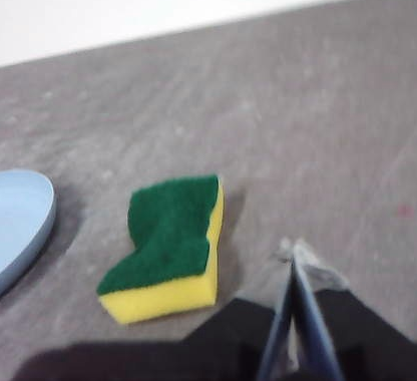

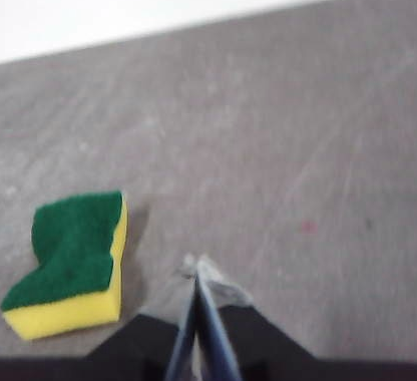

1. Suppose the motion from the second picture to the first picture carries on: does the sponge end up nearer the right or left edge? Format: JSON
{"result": "right"}
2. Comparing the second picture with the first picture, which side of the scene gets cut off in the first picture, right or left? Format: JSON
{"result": "right"}
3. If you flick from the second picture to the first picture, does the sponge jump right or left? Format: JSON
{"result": "right"}
